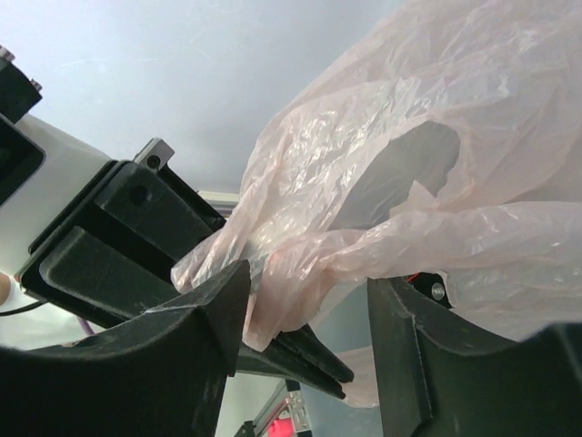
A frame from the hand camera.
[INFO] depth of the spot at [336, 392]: 15.8 centimeters
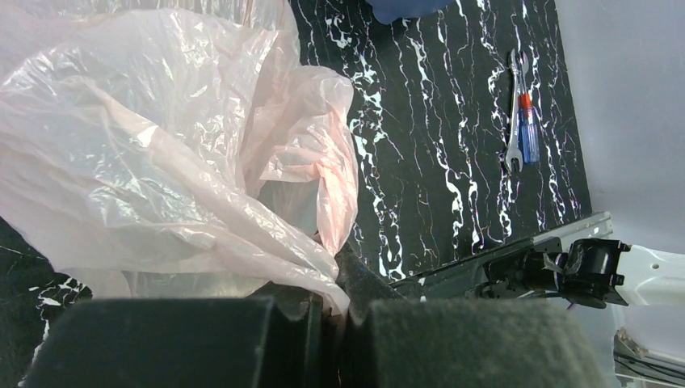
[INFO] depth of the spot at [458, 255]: 51.4 centimeters
